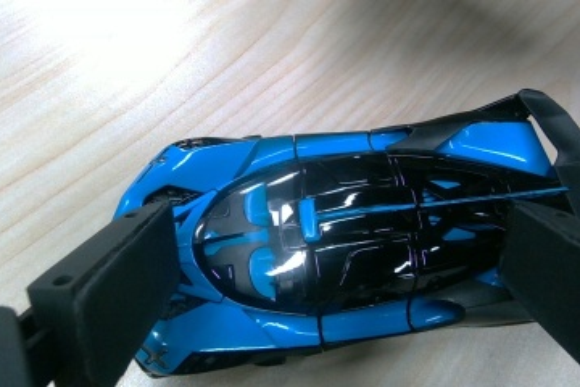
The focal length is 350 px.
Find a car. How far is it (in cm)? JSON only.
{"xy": [340, 226], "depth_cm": 9.4}
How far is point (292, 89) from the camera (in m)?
0.150
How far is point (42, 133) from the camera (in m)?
0.136
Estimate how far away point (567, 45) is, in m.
0.167
